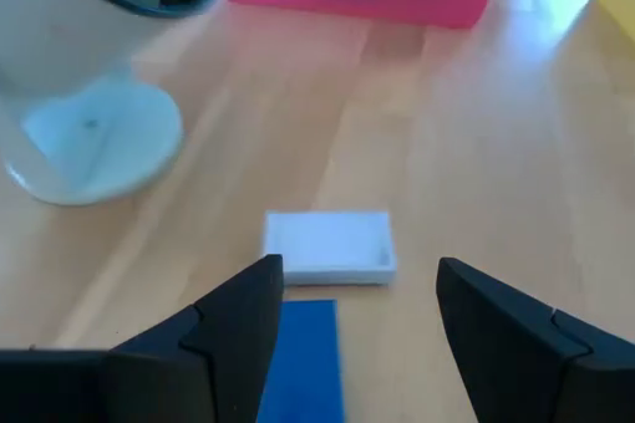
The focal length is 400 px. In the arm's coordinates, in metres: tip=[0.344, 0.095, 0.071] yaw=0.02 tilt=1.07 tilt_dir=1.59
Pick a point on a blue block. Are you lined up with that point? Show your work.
Blue block: at (301, 396)
Going straight down, the gripper lands at: (348, 373)
Offset right in the picture ≈ -0.018 m
Offset up in the picture ≈ -0.014 m
Picture right, in the arm's axes = (cos(yaw), sin(yaw)) = (cos(0.02), sin(0.02)) = (1.000, 0.020)
Picture up, in the arm's axes = (-sin(yaw), cos(yaw)) = (-0.020, 1.000)
Move = offset right × picture right + offset up × picture up = -0.018 × (1.000, 0.020) + (-0.014) × (-0.020, 1.000) = (-0.018, -0.014) m
Target = tip + move = (0.344, 0.095) + (-0.018, -0.014) = (0.326, 0.081) m
Length of the move = √((-0.018)² + (-0.014)²) = 0.023 m
Lined up (within 0.02 m)? 0.023 ≥ 0.02, so no
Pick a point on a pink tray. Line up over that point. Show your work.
Pink tray: at (440, 0)
Going straight down, the gripper lands at: (348, 373)
Offset right in the picture ≈ 0.087 m
Offset up in the picture ≈ 0.282 m
Picture right, in the arm's axes = (cos(yaw), sin(yaw)) = (cos(0.02), sin(0.02)) = (1.000, 0.020)
Picture up, in the arm's axes = (-sin(yaw), cos(yaw)) = (-0.020, 1.000)
Move = offset right × picture right + offset up × picture up = 0.087 × (1.000, 0.020) + 0.282 × (-0.020, 1.000) = (0.081, 0.284) m
Target = tip + move = (0.344, 0.095) + (0.081, 0.284) = (0.425, 0.379) m
Length of the move = √(0.081² + 0.284²) = 0.295 m
Lined up to begin with (within 0.02 m)? 0.295 ≥ 0.02, so no
